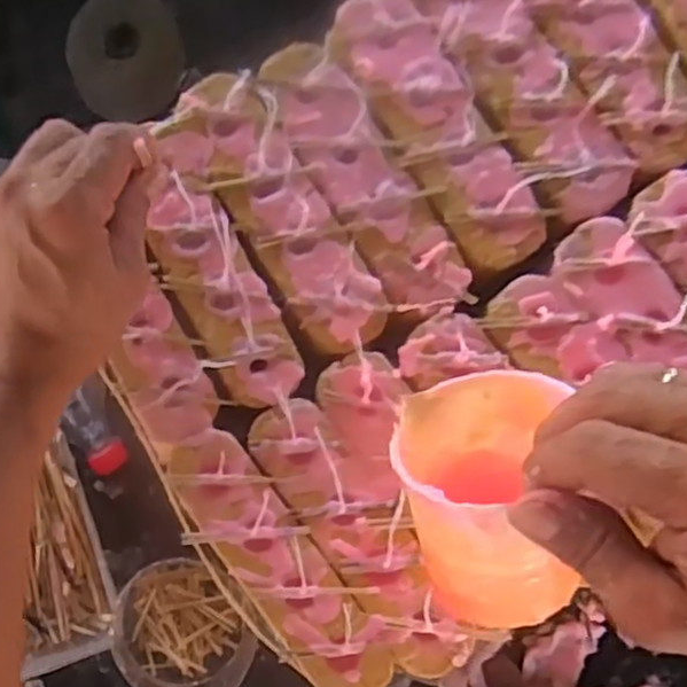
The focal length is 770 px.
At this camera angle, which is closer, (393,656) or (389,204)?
(393,656)

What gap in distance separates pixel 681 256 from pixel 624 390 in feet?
0.611

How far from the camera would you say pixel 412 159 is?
452 mm

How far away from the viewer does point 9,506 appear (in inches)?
12.67

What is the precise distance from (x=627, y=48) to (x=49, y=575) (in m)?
0.463

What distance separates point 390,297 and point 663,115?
163 mm

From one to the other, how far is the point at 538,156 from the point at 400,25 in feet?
0.324

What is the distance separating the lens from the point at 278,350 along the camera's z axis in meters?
0.420

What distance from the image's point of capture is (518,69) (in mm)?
468

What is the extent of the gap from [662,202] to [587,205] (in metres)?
0.036

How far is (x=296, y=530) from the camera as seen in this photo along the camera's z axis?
39.4 centimetres

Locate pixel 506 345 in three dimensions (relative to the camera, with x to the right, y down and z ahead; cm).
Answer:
(8.1, 0.7, 43.8)

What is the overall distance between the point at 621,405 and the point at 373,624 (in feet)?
0.570

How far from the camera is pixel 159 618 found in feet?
1.753

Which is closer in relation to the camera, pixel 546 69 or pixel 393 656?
pixel 393 656

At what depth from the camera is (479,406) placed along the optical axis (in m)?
0.351

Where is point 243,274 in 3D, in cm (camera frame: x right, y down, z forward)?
(-5.6, -3.3, 42.6)

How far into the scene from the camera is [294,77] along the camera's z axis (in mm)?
449

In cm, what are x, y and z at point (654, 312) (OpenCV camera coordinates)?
(15.2, -0.8, 44.4)

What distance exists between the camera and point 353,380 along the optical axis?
421mm
